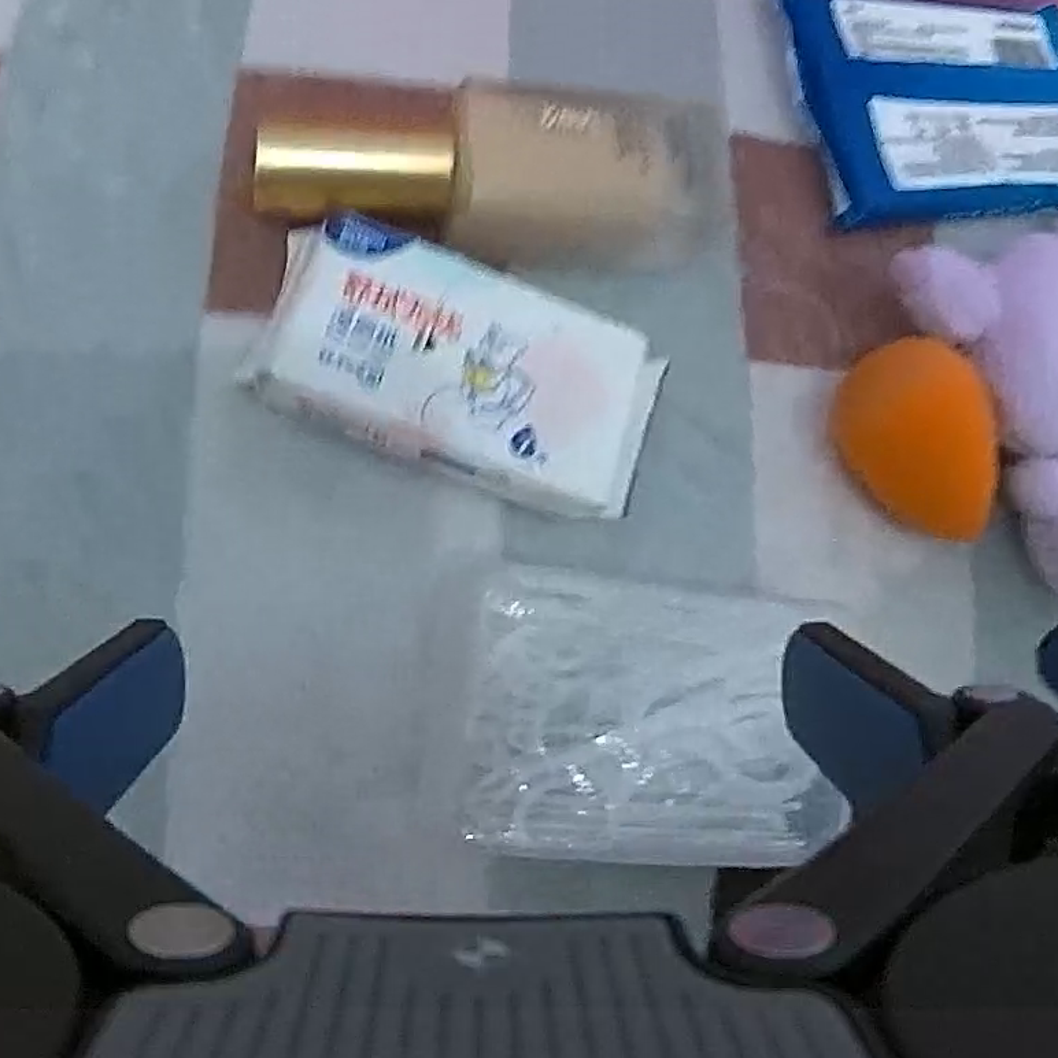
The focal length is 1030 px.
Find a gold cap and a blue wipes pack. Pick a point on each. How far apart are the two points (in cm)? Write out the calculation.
Gold cap: pixel (309, 166), depth ≈ 21.0 cm
Blue wipes pack: pixel (940, 110), depth ≈ 26.7 cm
Offset in the image plane ≈ 17.4 cm
Depth offset = 26.7 − 21.0 = 5.7 cm
Total distance = √(offset in the image plane² + depth offset²) = √(17.4² + 5.7²) = 18.3 cm
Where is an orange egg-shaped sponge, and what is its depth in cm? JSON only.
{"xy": [910, 413], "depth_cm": 21.7}
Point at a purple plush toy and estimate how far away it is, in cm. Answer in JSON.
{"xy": [1039, 320], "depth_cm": 21.8}
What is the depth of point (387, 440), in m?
0.207
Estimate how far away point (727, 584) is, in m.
0.227
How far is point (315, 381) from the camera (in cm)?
20.1
